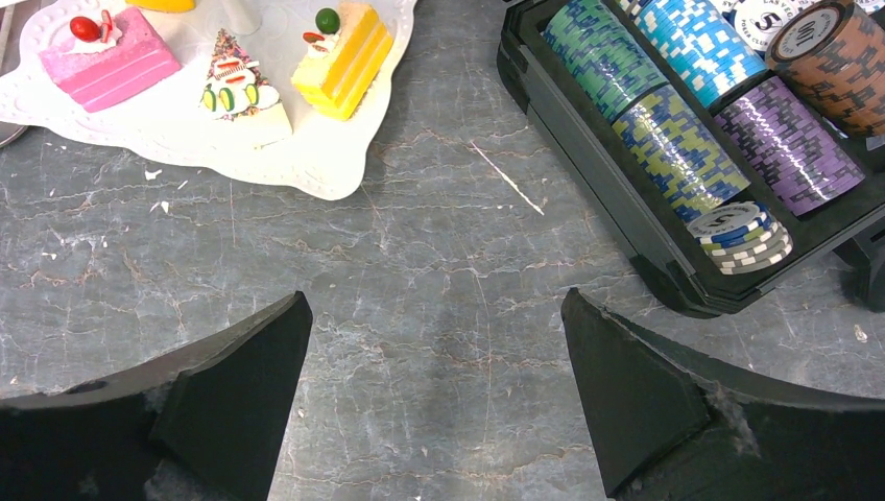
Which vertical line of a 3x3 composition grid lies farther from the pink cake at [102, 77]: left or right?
right
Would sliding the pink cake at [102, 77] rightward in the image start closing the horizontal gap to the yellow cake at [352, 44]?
yes
